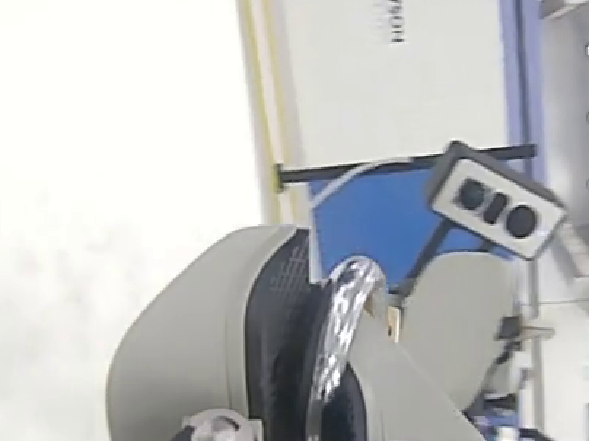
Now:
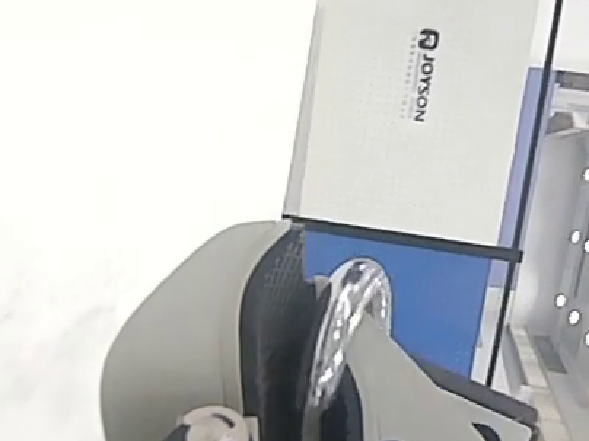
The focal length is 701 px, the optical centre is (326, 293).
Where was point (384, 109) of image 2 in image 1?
[359, 40]
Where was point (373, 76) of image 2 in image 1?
[344, 9]
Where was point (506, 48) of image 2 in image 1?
out of view
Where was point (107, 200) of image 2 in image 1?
[44, 199]
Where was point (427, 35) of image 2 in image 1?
out of view
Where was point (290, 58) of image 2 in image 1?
[218, 16]
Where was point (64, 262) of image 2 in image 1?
[16, 267]
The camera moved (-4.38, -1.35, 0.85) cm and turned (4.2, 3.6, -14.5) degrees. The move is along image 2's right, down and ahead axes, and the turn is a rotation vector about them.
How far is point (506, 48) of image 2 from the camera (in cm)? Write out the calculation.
In image 1: out of view, so can't triangulate
Estimated depth ≈ 289.3 cm
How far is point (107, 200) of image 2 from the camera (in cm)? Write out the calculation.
In image 1: (44, 199)
Lens distortion: small
Without the rotation = (44, 199) rotated by (-4.2, -3.6, 14.5) degrees = (22, 175)
Shift in x = 22 - 107 = -85 px
Pixels from centre = 22 - 326 = -304 px
Depth = (focal length · move right - pixels from centre · move ahead) / shift = (701 · (-4.38) - (-304) · 0.85) / (-85) = (-3070.38 - (-258.4)) / (-85) = -2811.98 / (-85) = 33.1 cm
